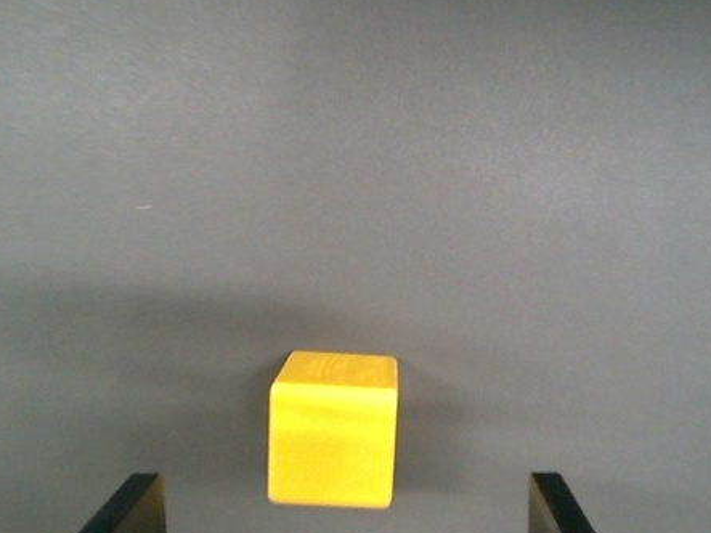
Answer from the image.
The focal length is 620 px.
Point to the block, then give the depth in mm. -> 331,431, 239 millimeters
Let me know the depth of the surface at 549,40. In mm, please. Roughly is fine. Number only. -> 272
